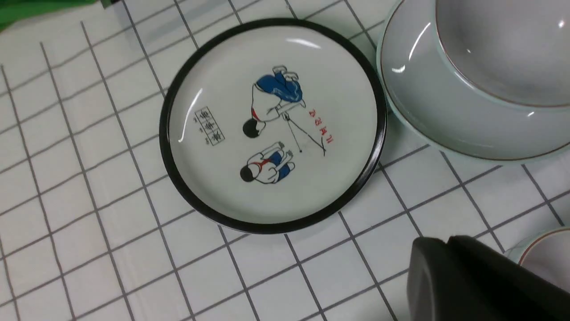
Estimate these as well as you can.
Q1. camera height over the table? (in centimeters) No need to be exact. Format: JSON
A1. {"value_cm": 33}

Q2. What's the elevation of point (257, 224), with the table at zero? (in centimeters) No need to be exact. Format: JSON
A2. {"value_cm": 2}

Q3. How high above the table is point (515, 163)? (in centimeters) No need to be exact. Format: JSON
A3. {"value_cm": 2}

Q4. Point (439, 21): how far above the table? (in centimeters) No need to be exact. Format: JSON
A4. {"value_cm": 4}

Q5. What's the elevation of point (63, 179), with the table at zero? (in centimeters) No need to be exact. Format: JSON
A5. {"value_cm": 0}

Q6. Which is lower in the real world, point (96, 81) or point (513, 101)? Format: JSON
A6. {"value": "point (96, 81)"}

